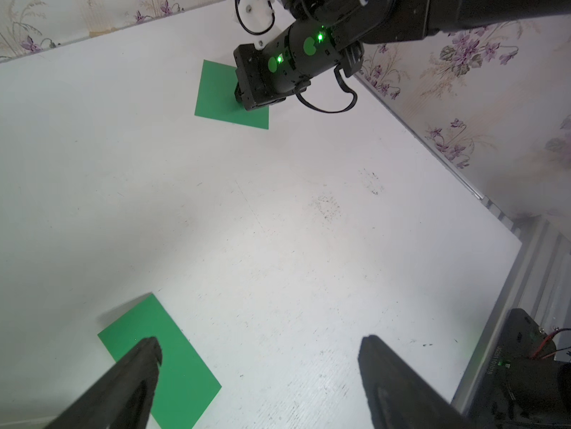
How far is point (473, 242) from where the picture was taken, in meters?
0.439 m

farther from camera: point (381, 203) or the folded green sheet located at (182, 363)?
point (381, 203)

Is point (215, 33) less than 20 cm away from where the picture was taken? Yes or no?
no

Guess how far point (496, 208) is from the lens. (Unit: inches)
21.8 in

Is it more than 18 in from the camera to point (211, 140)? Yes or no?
no

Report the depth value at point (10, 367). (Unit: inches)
7.7 in

